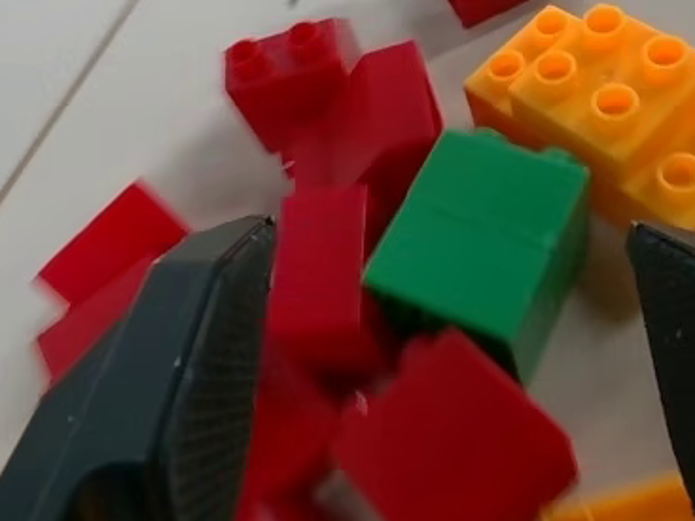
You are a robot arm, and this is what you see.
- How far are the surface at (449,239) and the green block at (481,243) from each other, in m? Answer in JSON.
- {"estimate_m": 0.007}
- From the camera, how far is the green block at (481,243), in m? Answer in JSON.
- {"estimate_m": 0.149}
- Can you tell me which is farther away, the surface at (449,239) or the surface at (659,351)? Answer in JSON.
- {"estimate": "surface at (449,239)"}
